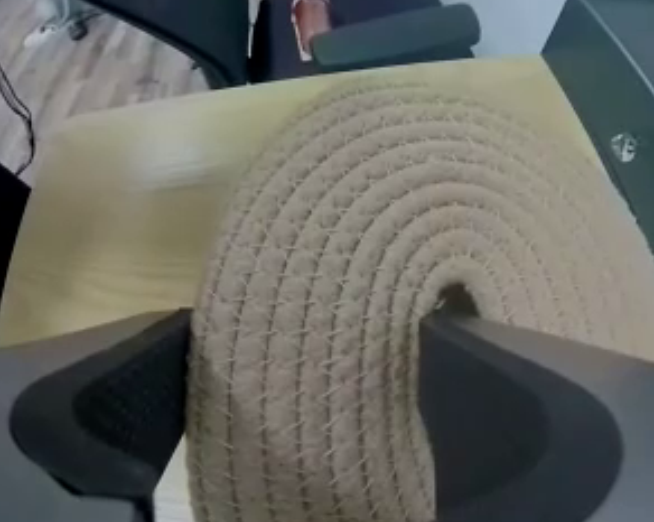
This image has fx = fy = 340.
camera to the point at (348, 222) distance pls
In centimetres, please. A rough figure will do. About 10 centimetres
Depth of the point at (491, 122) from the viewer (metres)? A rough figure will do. About 0.10 metres
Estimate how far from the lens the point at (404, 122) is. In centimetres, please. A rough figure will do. About 10 centimetres
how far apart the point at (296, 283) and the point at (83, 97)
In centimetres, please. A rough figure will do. About 162 centimetres
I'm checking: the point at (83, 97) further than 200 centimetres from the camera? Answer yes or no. No
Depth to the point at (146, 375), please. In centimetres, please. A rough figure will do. About 7 centimetres
